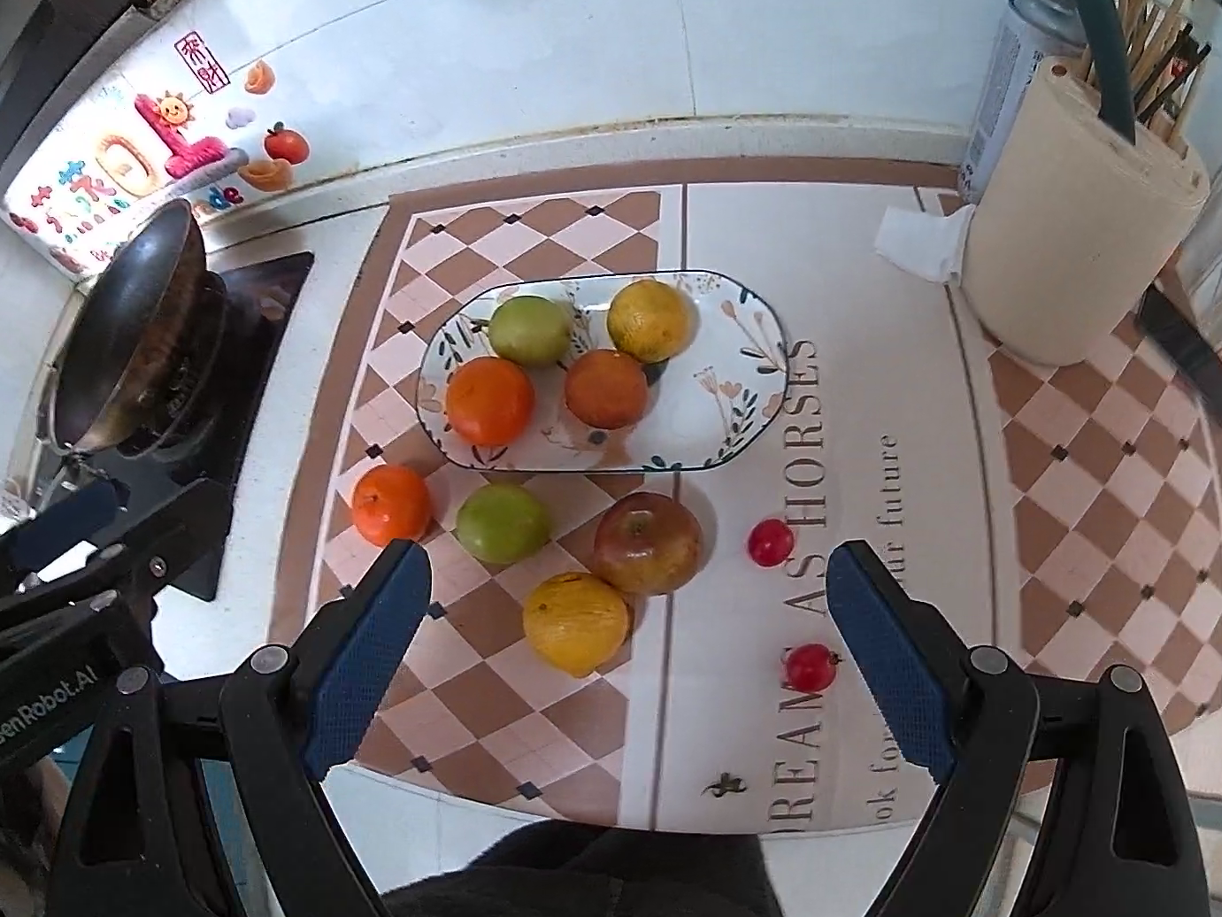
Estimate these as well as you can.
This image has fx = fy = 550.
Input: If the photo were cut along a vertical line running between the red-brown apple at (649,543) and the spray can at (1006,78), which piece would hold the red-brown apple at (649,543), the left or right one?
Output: left
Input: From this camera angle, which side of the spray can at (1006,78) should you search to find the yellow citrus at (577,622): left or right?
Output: left
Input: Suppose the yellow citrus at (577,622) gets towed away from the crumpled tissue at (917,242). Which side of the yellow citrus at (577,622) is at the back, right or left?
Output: right
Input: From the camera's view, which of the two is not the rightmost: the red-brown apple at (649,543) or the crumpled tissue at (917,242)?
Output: the red-brown apple
